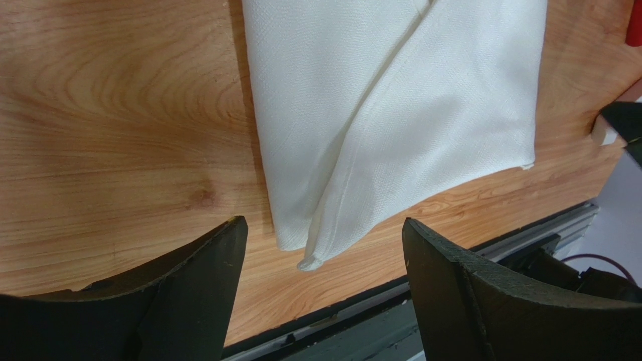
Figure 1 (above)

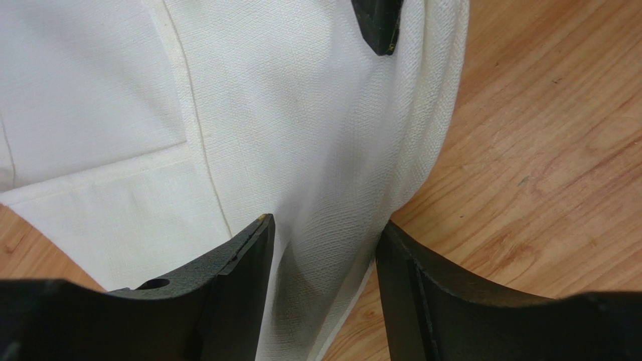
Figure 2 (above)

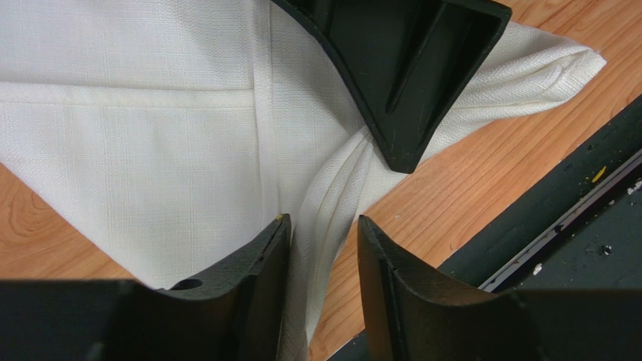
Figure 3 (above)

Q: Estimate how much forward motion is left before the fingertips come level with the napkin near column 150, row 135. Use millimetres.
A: About 43 millimeters.
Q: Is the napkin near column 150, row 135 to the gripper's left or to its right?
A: Left.
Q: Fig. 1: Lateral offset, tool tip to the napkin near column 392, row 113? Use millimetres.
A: Right: 40 millimeters.
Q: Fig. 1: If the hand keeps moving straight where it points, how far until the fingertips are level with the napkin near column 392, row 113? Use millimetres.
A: About 76 millimeters.
